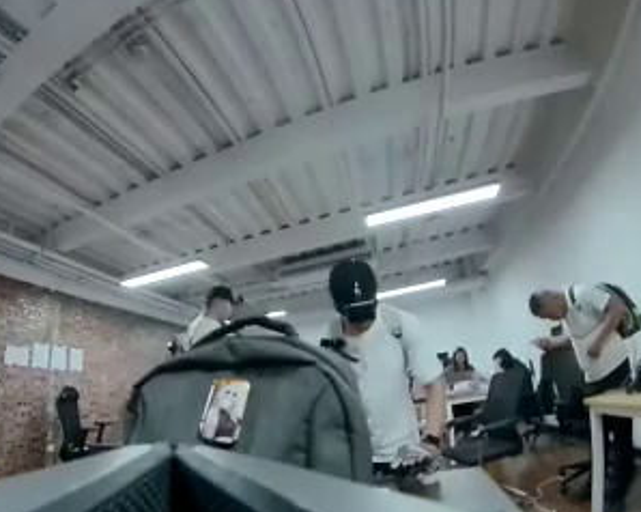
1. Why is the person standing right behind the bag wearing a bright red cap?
They aren't; the cap is black
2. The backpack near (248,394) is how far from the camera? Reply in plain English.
The camera sees the backpack near (248,394) at a depth of 1.1 ft.
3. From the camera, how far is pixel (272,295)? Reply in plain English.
From the lens, pixel (272,295) is about 17.3 ft away.
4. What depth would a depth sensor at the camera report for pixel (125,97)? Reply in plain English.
Pixel (125,97) sits 5.9 ft from the camera.
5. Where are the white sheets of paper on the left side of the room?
On the brick wall
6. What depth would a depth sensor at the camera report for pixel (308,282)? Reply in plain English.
Looking through the camera, pixel (308,282) is about 16.4 ft away.
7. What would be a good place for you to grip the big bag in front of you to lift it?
By the loop handle on top
